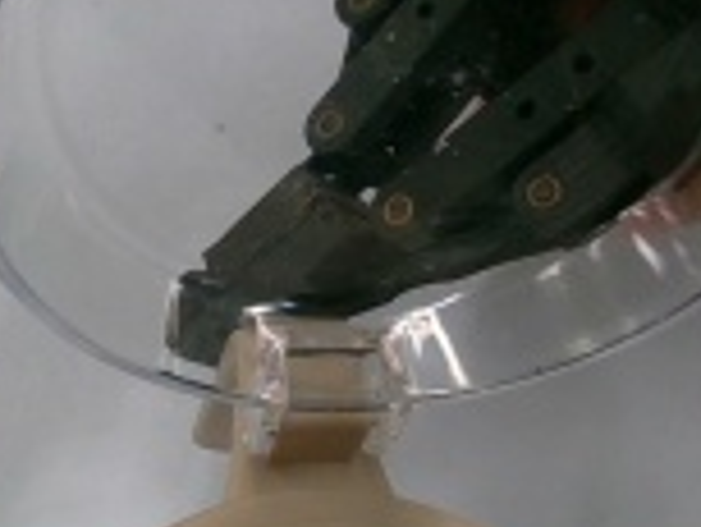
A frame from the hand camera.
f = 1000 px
Input: Give me the range from the camera to the surface at (x=643, y=116).
a. 5.8 inches b. 3.5 inches
Output: a
Input: dist the surface at (x=643, y=116) to the surface at (x=286, y=263)?
a. 1.6 inches b. 3.4 inches c. 4.9 inches d. 2.3 inches
Output: d
Input: Which of the two, the surface at (x=675, y=524) or the surface at (x=286, y=263), is further from the camera?
a. the surface at (x=286, y=263) b. the surface at (x=675, y=524)
Output: b
Input: What's the depth to the surface at (x=547, y=268)?
a. 9.1 inches b. 4.4 inches c. 6.3 inches d. 13.1 inches
Output: c
Input: Tell me how far into the scene the surface at (x=506, y=84) sits, measured from the camera.
a. 4.3 inches b. 6.1 inches
Output: b
Input: distance the surface at (x=675, y=524) and the surface at (x=620, y=263)
a. 2.9 inches b. 4.1 inches c. 5.7 inches
Output: b
Input: If I'm looking through this camera, how far away is the surface at (x=263, y=359)?
a. 2.5 inches b. 10.7 inches c. 5.2 inches d. 1.2 inches
Output: c
